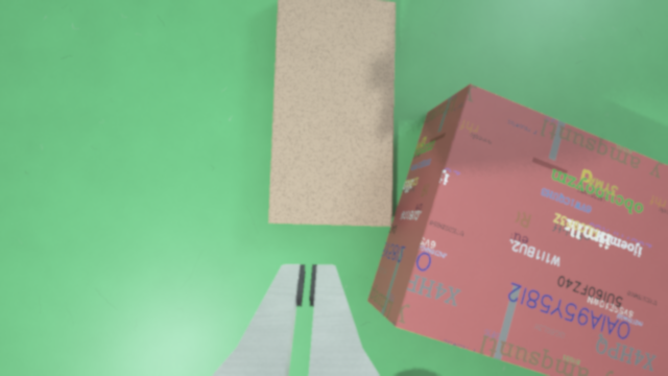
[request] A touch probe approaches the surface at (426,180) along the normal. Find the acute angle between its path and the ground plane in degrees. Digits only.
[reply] 0
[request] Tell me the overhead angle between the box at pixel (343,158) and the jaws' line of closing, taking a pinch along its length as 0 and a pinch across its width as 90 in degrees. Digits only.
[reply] 89
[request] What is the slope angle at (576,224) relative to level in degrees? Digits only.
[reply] 0
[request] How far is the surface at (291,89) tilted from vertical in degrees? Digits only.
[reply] 90
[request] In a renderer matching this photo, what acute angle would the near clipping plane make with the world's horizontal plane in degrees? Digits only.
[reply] 10
